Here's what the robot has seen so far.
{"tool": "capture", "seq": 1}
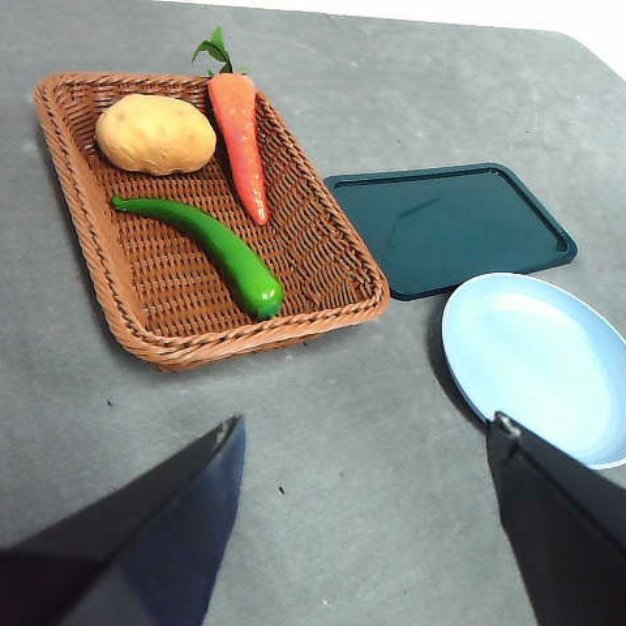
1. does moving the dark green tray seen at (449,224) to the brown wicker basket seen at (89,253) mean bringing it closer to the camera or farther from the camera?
closer
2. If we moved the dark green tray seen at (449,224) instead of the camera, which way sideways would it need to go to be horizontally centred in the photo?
left
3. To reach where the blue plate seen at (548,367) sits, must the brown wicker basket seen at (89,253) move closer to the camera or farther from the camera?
farther
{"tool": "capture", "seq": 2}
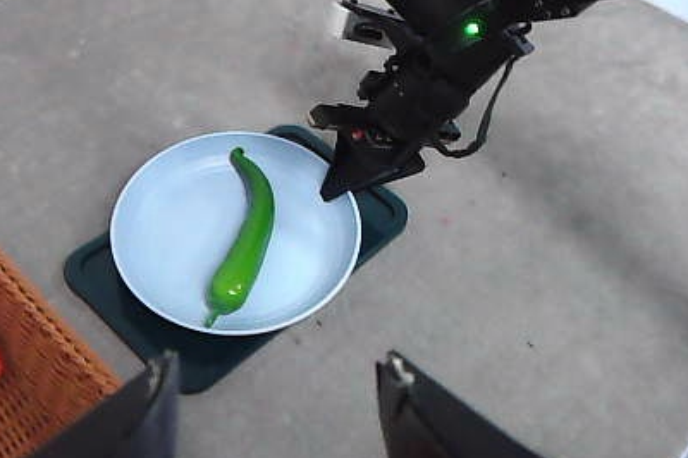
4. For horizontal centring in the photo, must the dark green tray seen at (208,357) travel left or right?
right
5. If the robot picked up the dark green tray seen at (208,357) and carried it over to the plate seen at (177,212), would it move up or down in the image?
up
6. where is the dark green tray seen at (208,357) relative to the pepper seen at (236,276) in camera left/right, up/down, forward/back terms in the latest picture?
1.9 centimetres to the left, 5.8 centimetres down, 2.8 centimetres back
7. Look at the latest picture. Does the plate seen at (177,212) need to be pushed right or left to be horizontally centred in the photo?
right
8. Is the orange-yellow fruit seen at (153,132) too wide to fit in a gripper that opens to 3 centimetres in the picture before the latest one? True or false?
true
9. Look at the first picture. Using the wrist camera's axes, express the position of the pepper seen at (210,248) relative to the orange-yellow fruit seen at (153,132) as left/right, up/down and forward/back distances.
4.9 centimetres to the right, 9.3 centimetres down, 1.9 centimetres back
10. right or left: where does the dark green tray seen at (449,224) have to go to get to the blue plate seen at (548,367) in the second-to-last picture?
right
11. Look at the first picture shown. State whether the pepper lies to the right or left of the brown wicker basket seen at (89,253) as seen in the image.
right
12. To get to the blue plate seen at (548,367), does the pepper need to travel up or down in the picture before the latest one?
down
